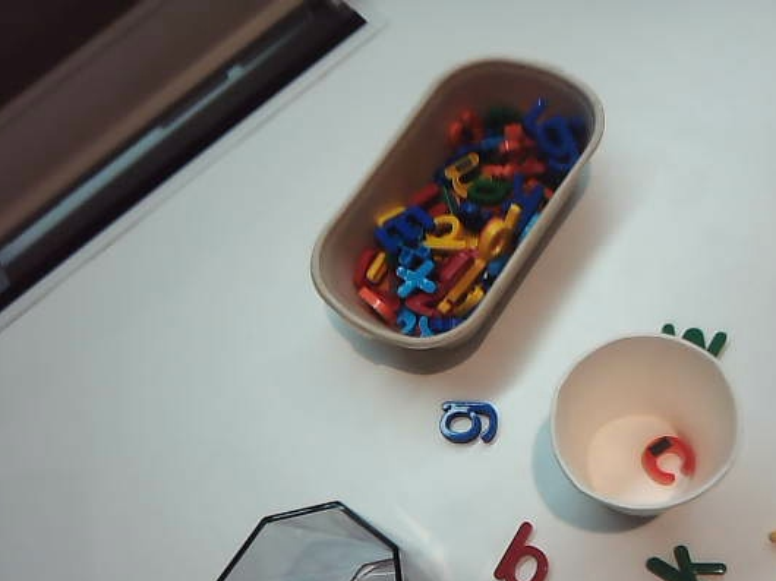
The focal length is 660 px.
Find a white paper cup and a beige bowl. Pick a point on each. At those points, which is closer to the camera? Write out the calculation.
White paper cup: at (637, 391), depth: about 31.7 cm
Beige bowl: at (480, 84), depth: about 41.0 cm
Depths: 31.7 < 41.0
Answer: white paper cup
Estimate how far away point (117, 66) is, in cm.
50.4
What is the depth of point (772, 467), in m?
0.328
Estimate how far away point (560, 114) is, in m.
0.393
